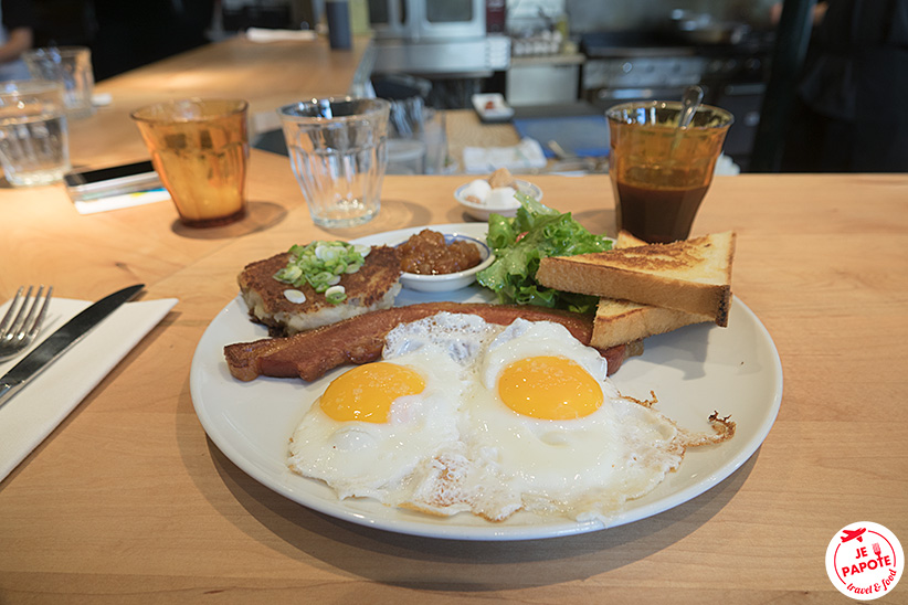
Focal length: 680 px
From where the picture was taken, the water glass at column 338, row 156 is about 20.5 inches away.
In the real world, the longest dimension of the breakfast plate of food at column 460, row 391 is about 10.5 inches.
The physical width of the water glass at column 338, row 156 comes out to 3.0 inches.
Looking at the toasted bread triangle at column 653, row 275 and the breakfast plate of food at column 460, row 391, the one further back is the toasted bread triangle.
